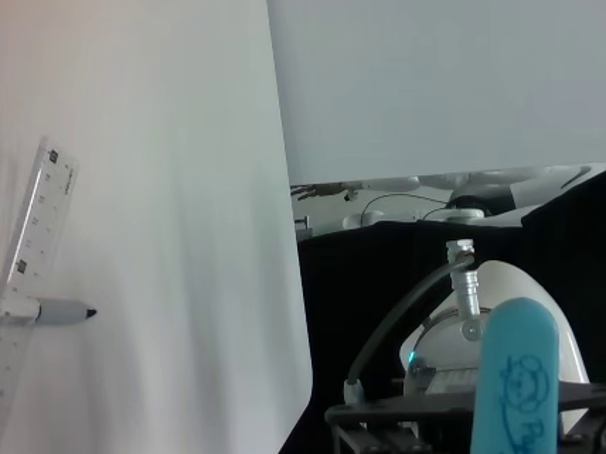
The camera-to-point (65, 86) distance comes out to 421 mm.
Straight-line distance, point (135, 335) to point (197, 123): 168 mm.
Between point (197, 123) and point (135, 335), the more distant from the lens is point (197, 123).
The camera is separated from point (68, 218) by 416 mm.
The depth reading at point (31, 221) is 359 mm.
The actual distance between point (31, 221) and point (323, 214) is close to 1712 mm.
